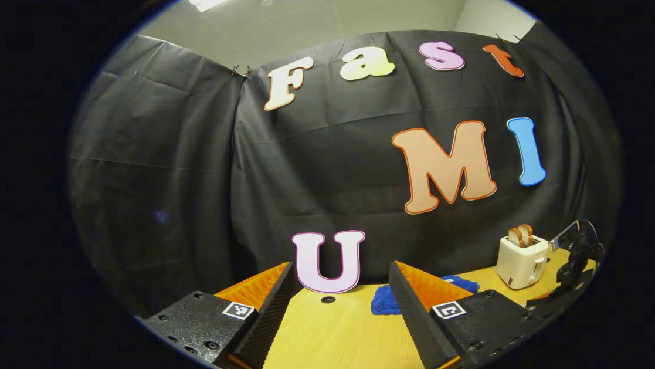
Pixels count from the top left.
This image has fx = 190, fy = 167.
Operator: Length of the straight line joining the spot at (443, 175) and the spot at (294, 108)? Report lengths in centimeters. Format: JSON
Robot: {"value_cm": 67.5}
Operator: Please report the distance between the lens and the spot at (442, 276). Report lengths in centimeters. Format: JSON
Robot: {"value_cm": 52.4}
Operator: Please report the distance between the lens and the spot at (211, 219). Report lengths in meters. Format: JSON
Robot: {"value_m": 0.652}
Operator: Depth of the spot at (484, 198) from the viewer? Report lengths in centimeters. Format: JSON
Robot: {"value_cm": 47.1}
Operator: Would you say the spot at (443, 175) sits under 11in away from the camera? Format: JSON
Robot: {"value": false}
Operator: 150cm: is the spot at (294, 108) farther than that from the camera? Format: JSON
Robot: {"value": false}
